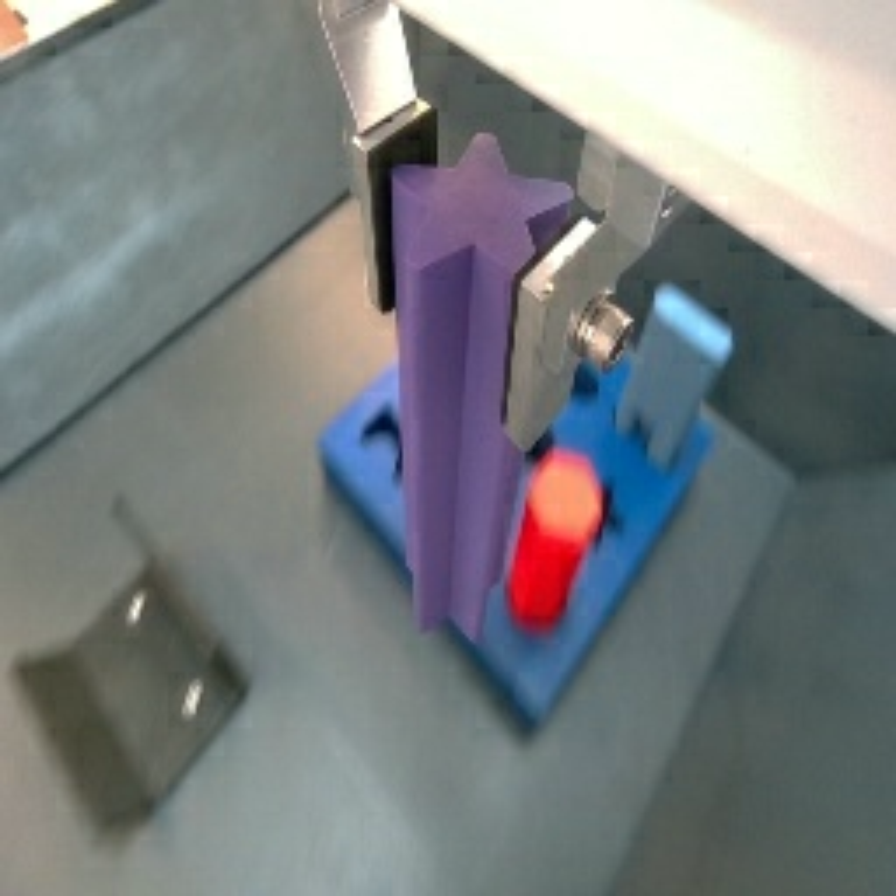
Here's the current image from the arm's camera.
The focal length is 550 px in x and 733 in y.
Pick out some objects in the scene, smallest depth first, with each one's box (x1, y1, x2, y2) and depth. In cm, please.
red block: [508, 448, 606, 630]; 29.3 cm
light blue block: [616, 284, 732, 469]; 35.7 cm
metal bracket: [14, 553, 248, 830]; 39.4 cm
blue shape sorting board: [318, 364, 710, 724]; 43.0 cm

